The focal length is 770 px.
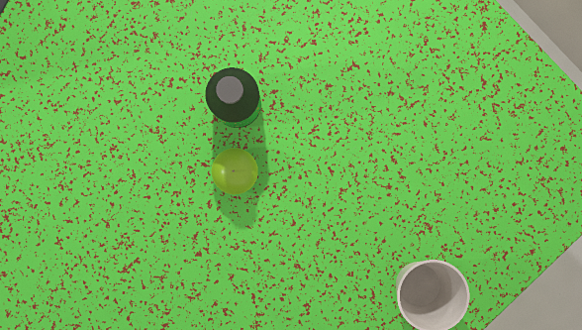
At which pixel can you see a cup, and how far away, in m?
(432, 294), 1.023 m

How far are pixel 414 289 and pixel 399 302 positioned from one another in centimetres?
10.0

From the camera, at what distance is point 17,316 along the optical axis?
101.8 cm

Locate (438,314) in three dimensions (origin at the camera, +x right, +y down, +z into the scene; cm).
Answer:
(18.7, 18.9, 97.5)

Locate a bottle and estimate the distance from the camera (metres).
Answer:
[234, 97], 0.860 metres

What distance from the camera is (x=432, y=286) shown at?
1.024 metres

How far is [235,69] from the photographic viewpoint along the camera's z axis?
906 mm

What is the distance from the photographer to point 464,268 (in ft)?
3.375

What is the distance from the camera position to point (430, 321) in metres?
0.960

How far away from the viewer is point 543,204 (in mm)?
1032

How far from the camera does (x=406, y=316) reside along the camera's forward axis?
929mm

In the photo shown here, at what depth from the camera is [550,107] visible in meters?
1.035

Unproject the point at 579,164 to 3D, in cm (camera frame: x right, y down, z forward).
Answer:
(38.7, -0.1, 103.4)
